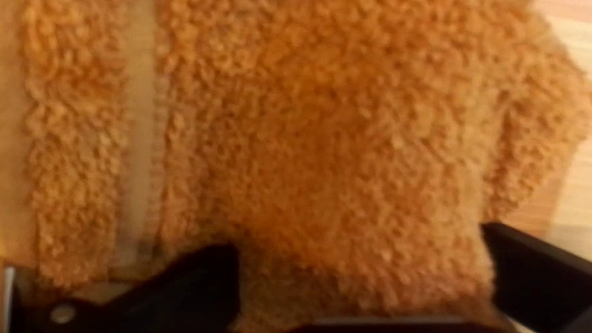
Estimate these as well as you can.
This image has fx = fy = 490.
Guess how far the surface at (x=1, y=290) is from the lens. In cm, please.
About 8.9 centimeters.
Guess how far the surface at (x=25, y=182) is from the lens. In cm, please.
About 10.1 centimeters.
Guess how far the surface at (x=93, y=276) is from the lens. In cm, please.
About 11.2 centimeters.
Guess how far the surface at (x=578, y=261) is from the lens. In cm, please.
About 11.4 centimeters.
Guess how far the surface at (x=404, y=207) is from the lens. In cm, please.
About 10.7 centimeters.
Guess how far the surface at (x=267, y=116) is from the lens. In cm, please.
About 10.8 centimeters.
